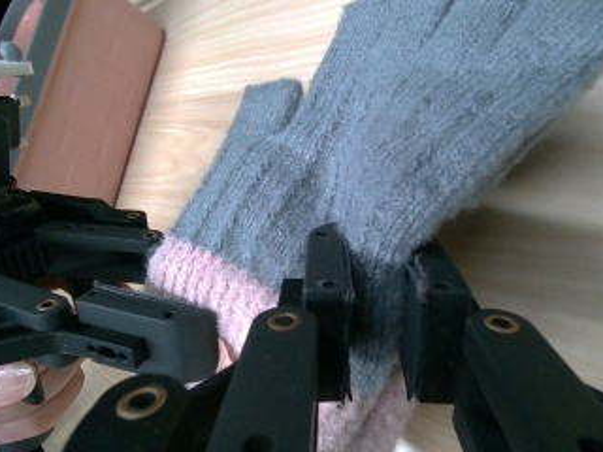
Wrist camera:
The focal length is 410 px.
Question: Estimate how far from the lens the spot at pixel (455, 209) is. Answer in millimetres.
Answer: 83 mm.

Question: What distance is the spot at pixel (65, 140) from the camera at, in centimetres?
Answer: 32.2 cm.

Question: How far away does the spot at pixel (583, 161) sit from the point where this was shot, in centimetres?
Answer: 11.9 cm.

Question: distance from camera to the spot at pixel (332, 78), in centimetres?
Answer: 12.5 cm.

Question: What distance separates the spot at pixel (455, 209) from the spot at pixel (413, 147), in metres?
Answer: 0.017 m.

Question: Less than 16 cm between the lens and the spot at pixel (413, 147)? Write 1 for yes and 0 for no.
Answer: 1

